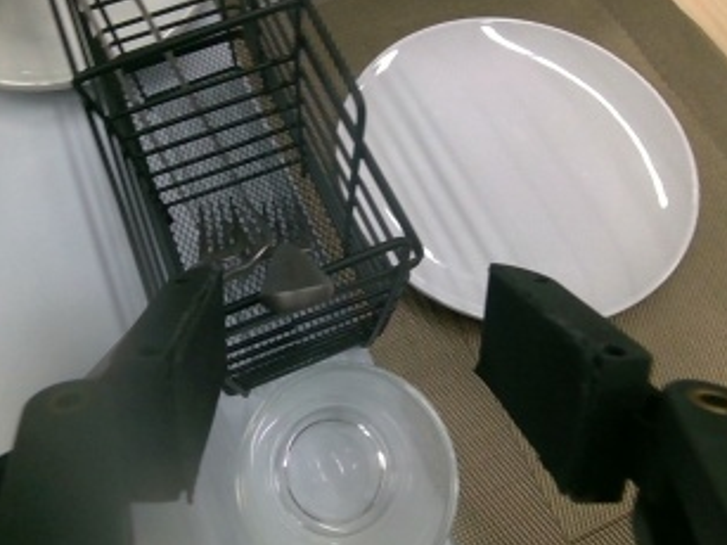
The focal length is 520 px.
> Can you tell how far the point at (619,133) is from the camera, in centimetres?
~32.5 cm
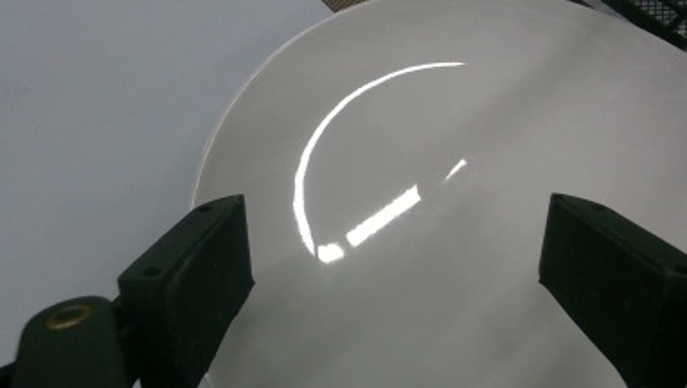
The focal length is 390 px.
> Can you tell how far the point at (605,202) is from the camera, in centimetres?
~14.2 cm
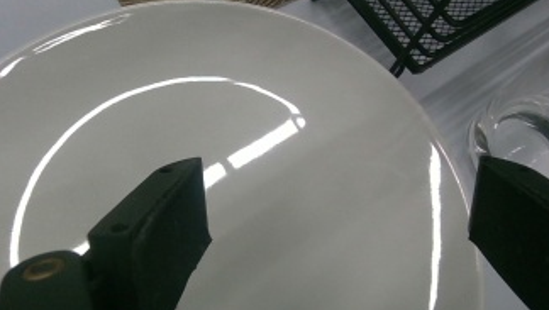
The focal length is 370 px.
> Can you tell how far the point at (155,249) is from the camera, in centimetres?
~7.1 cm
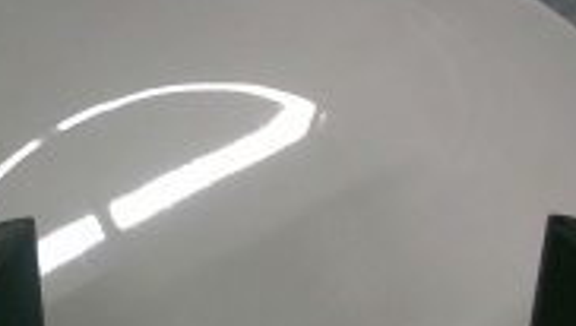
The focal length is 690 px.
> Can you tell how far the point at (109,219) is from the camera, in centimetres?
~13.2 cm
